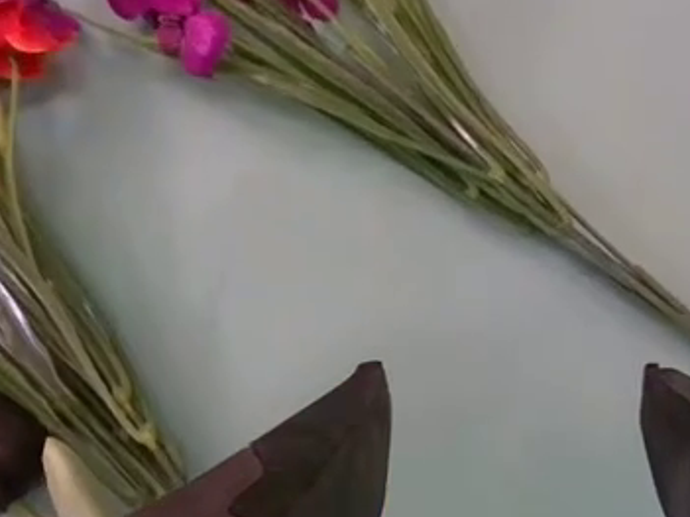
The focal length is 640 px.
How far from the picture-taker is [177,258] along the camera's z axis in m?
0.221

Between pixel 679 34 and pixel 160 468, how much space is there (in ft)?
0.703

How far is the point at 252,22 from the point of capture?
8.45 inches

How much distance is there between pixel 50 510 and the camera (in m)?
0.199

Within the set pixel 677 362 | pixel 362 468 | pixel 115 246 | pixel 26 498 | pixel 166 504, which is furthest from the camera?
pixel 115 246

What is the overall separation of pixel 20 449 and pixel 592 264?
0.176 meters

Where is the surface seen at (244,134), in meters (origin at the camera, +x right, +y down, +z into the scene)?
(-0.032, -0.042, 0.226)

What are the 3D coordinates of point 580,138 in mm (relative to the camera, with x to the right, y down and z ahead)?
(77, -39, 199)

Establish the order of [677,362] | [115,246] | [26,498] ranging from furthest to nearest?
[115,246] > [26,498] > [677,362]

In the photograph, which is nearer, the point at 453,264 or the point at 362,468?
the point at 362,468

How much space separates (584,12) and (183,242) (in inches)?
6.10

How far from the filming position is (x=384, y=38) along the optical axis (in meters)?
0.219

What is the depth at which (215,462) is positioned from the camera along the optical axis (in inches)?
8.00

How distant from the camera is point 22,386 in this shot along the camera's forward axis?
20.3 centimetres

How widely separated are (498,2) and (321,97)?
0.070 m

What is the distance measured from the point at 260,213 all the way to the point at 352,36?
0.221ft

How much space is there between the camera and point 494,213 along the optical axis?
200mm

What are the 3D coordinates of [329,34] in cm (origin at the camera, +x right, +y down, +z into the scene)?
(-0.4, -7.6, 22.3)

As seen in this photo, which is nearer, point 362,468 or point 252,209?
point 362,468

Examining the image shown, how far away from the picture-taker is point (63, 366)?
0.203 metres

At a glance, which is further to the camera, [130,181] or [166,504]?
[130,181]

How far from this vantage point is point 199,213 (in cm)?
22.3

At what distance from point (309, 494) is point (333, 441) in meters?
0.011
